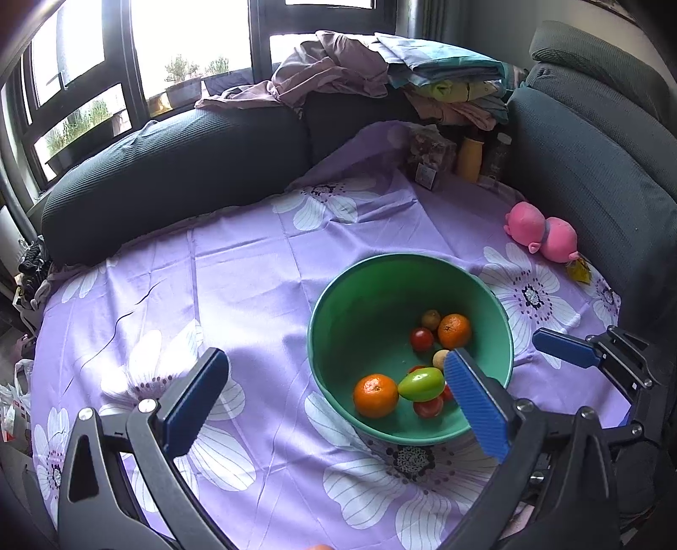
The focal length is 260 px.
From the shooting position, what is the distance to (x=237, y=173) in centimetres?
48.4

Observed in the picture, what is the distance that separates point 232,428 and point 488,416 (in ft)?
0.862

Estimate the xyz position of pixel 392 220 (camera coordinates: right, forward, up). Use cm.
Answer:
(9.3, 44.4, 10.0)

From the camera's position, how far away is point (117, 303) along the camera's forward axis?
316 mm

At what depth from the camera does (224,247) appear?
0.415 m

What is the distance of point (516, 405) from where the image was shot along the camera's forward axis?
64mm

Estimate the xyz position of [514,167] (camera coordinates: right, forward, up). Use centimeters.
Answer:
(46.6, 53.0, 29.0)

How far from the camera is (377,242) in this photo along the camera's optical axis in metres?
0.410

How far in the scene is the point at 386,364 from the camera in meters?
0.284

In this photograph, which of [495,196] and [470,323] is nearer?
[470,323]

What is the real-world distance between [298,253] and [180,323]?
206mm

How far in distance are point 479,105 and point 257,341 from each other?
0.734 meters

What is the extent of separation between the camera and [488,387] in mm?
77

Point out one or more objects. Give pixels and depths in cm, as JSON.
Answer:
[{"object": "green bowl", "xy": [360, 296], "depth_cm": 31.0}, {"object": "purple flowered cloth", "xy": [236, 288], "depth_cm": 35.9}, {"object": "green fruit", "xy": [421, 383], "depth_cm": 21.9}, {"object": "pink plush toy", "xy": [541, 237], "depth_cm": 39.8}]

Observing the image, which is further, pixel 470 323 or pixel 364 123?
pixel 364 123

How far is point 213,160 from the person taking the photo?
17.84 inches

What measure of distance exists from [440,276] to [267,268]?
0.804 feet

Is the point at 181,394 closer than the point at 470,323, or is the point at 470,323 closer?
the point at 181,394
